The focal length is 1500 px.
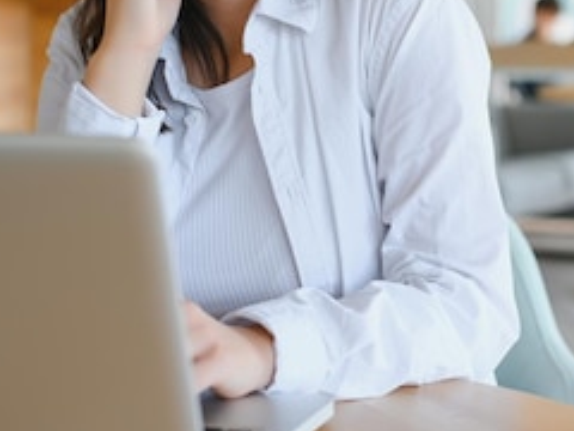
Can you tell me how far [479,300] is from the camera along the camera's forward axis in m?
1.42

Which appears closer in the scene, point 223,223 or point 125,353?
point 125,353

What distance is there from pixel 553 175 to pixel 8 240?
5850 mm

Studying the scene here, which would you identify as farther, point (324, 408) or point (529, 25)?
point (529, 25)

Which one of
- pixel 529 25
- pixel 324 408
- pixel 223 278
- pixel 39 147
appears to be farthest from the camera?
pixel 529 25

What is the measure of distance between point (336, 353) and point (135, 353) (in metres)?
0.36

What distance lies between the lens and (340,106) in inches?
60.2

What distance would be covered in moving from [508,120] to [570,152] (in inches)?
16.3

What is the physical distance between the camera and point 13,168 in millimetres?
928

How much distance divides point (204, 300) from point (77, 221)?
59 centimetres

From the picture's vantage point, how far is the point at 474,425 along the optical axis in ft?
3.96

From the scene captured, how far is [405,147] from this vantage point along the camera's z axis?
4.91ft

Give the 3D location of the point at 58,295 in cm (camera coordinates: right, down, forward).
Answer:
(-14, 5, 96)

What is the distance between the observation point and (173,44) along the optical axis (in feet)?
5.24

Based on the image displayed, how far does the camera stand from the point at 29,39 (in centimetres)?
425

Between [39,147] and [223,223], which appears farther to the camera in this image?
[223,223]

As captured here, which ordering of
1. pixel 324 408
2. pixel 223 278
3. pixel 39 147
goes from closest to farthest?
pixel 39 147, pixel 324 408, pixel 223 278

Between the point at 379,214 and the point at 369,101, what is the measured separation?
12 centimetres

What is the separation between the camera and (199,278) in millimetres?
1515

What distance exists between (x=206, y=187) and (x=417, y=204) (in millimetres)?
219

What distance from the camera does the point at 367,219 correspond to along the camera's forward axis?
153 centimetres

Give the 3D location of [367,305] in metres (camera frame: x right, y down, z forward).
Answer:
(0.07, 0.08, 1.34)

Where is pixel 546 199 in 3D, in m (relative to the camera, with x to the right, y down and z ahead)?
(1.14, -0.07, 6.54)
